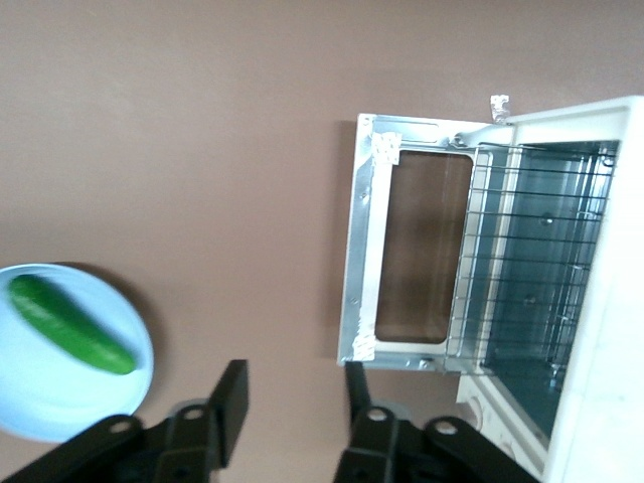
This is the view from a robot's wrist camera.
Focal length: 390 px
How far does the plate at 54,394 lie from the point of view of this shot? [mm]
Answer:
around 472 mm
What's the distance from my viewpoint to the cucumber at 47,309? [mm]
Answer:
around 422 mm
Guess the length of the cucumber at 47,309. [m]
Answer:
around 0.153 m
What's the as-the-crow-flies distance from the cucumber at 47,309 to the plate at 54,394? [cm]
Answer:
around 12.8 cm
